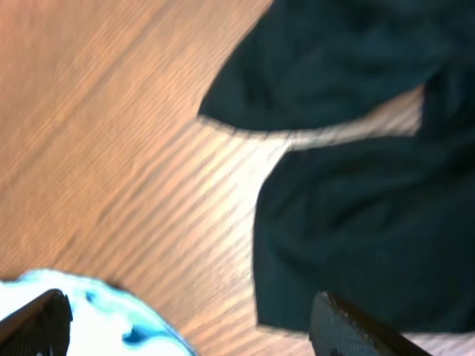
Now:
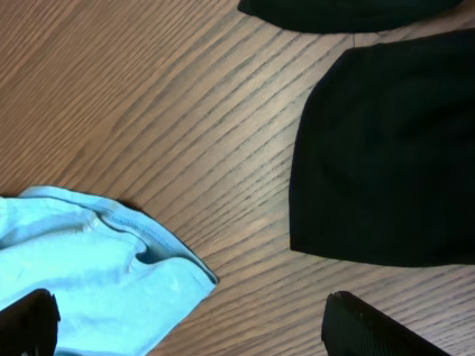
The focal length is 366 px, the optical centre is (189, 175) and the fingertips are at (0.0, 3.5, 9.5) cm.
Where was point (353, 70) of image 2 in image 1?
[292, 167]
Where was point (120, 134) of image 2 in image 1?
[105, 221]
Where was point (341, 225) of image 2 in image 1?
[299, 300]
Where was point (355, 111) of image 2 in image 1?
[295, 204]
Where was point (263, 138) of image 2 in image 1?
[227, 224]
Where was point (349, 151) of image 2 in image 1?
[295, 237]
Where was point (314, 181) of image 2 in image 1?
[270, 263]
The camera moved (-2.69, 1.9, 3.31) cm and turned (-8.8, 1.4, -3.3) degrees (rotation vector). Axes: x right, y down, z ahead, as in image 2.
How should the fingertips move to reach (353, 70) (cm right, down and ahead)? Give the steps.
In image 1: (292, 167)
Lens distortion: small
Corrected for the turn = (292, 167) rotated by (8.8, -1.4, 3.3) degrees = (286, 116)
Parallax in x = 286 - 353 = -67 px
Pixels from centre = 286 - 189 = 97 px
Depth = (focal length * move right - pixels from centre * move ahead) / parallax = (366 * (-2.69) - 97 * 3.31) / (-67) = (-984.54 - 321.07) / (-67) = -1305.61 / (-67) = 19.5 cm
Right of the camera = (x - centre x) * depth / focal length = (353 - 189) * 19.5 / 366 = 8.7 cm
Down from the camera = (y - centre y) * depth / focal length = (70 - 175) * 19.5 / 366 = -5.6 cm
Offset = (right, down, depth) - fingertips = (8.7, -5.6, 19.5) - (0.0, 3.5, 9.5) = (8.7, -9.1, 10.0) cm
If I closed now, would that point be between the fingertips? no
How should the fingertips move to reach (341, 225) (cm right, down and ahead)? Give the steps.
In image 1: (299, 300)
Lens distortion: small
Corrected for the turn = (299, 300) rotated by (8.8, -1.4, 3.3) degrees = (280, 245)
Parallax in x = 280 - 341 = -61 px
Pixels from centre = 280 - 189 = 91 px
Depth = (focal length * move right - pixels from centre * move ahead) / parallax = (366 * (-2.69) - 91 * 3.31) / (-61) = (-984.54 - 301.21) / (-61) = -1285.75 / (-61) = 21.1 cm
Right of the camera = (x - centre x) * depth / focal length = (341 - 189) * 21.1 / 366 = 8.8 cm
Down from the camera = (y - centre y) * depth / focal length = (225 - 175) * 21.1 / 366 = 2.9 cm
Offset = (right, down, depth) - fingertips = (8.8, 2.9, 21.1) - (0.0, 3.5, 9.5) = (8.8, -0.6, 11.6) cm
If I closed now, would that point be between the fingertips? no
